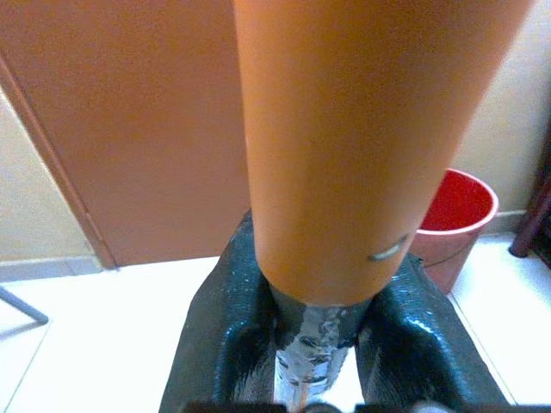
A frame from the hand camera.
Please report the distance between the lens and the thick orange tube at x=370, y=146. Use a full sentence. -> The z-distance from the camera to the thick orange tube at x=370, y=146 is 5.1 centimetres.
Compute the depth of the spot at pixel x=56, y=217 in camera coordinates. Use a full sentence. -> In this image, the depth of the spot at pixel x=56, y=217 is roughly 98.4 centimetres.
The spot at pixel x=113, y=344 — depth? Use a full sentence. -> The distance from the camera to the spot at pixel x=113, y=344 is 90.7 centimetres.
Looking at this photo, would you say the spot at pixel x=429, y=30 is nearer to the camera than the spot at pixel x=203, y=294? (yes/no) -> Yes
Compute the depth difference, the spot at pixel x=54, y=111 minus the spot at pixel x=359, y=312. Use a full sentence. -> In this image, the spot at pixel x=54, y=111 is behind the spot at pixel x=359, y=312 by roughly 75.1 centimetres.
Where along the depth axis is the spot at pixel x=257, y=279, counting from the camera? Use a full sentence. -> The spot at pixel x=257, y=279 appears at a camera distance of 6.6 centimetres.
